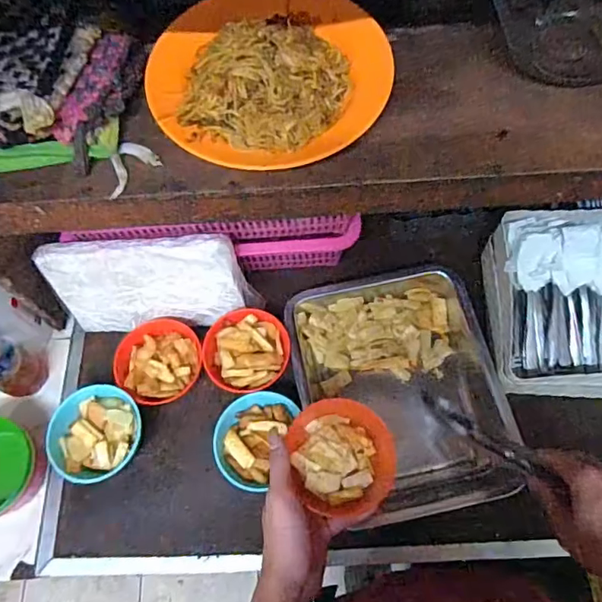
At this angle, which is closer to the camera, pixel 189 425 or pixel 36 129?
pixel 36 129

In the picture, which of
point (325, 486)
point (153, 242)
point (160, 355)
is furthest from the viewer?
point (160, 355)

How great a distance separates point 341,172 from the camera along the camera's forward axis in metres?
0.435

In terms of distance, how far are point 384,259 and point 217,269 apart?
27.3 centimetres

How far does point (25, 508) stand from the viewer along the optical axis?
2.091 feet

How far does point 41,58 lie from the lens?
0.427m

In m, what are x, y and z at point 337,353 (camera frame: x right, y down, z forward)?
(0.049, 0.070, 0.683)

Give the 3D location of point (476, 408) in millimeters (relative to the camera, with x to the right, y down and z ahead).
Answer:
(227, 139, 658)

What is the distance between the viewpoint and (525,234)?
616 mm

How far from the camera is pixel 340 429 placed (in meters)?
0.562

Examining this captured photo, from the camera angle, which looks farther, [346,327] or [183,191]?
[346,327]

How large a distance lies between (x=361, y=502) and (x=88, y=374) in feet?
1.322

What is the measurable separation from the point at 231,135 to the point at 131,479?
445 millimetres

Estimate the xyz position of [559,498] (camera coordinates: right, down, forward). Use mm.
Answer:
(232, 177, 455)

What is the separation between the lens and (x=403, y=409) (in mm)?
662

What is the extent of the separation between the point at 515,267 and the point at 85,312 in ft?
1.810

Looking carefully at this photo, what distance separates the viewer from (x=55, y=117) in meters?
0.415

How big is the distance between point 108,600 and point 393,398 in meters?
1.023

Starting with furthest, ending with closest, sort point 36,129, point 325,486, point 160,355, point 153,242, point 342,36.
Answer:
point 160,355 > point 153,242 > point 325,486 > point 342,36 > point 36,129

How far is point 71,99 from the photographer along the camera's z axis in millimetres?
418

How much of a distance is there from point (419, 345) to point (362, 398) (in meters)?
0.103

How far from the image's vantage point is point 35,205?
452 millimetres

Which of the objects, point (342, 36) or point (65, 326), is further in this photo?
point (65, 326)
